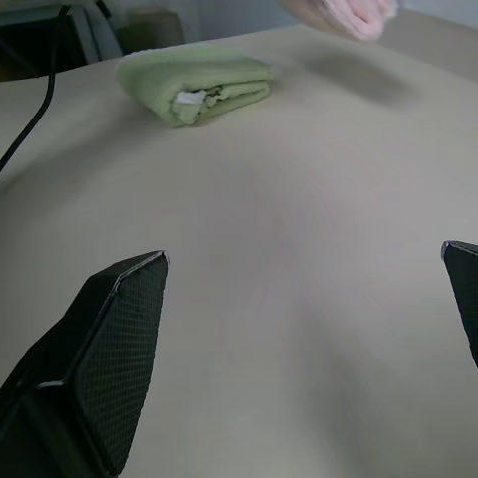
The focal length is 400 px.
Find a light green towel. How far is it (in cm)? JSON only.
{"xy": [225, 80], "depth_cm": 42.8}
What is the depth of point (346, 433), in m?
0.177
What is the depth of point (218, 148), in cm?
38.5
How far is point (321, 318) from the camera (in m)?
0.224
